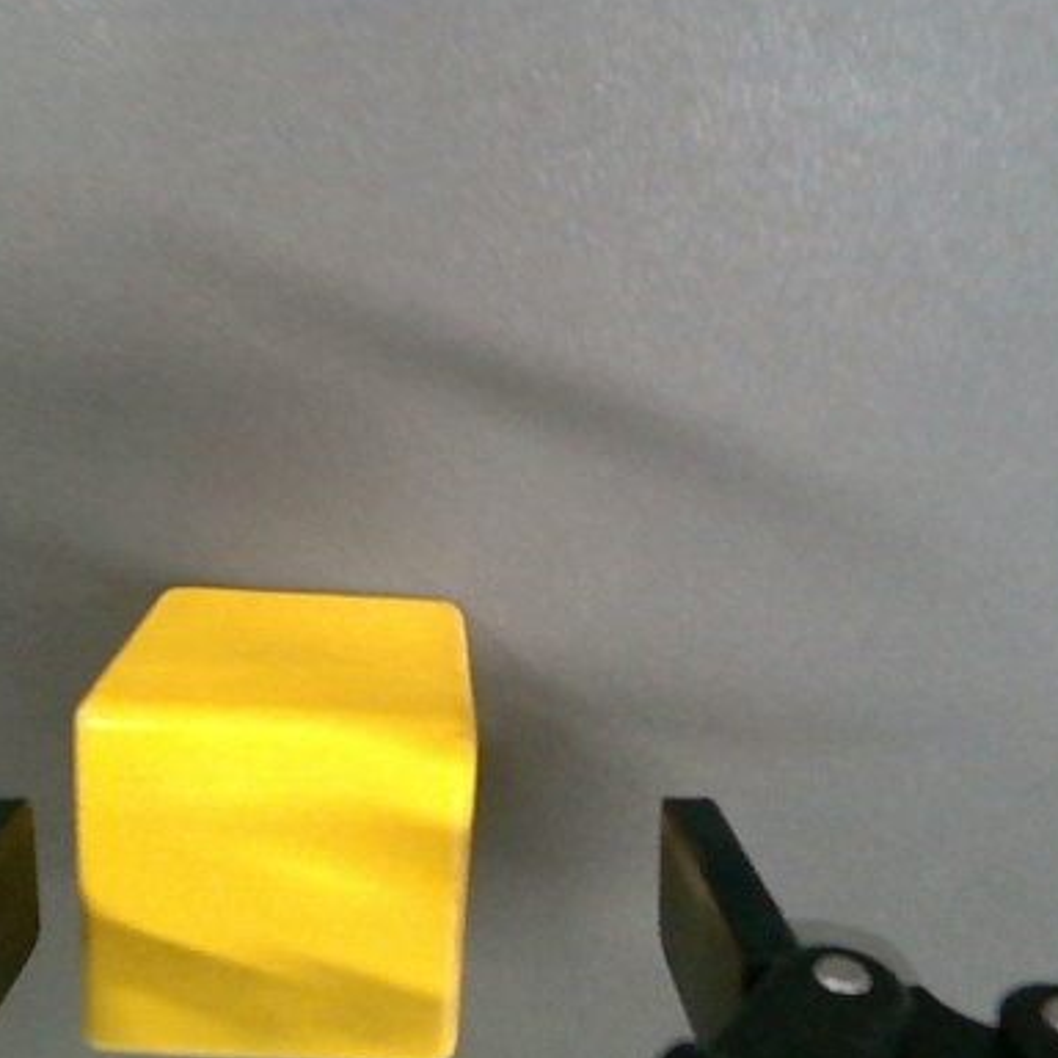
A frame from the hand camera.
Operator: For a two-finger grasp, how wide is the yellow block at column 274, row 742? I need it in inches. Roughly is fine. Digits only.
Robot: 2
